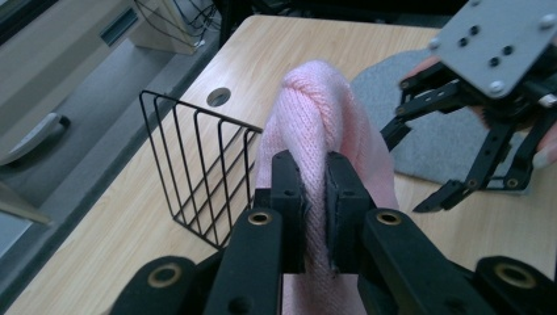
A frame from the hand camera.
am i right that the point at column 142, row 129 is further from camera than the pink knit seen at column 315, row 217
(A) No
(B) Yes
(B)
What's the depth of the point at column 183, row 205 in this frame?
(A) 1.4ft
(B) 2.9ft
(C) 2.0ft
(A)
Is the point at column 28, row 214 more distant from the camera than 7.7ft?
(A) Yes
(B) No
(B)
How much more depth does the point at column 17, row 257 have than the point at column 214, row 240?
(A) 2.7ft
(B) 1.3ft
(A)
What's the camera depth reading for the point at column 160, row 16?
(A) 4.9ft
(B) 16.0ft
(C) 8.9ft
(A)
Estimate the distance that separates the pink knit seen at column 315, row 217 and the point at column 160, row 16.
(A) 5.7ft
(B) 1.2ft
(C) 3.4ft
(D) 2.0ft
(A)
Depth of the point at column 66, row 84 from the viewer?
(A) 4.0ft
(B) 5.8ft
(A)
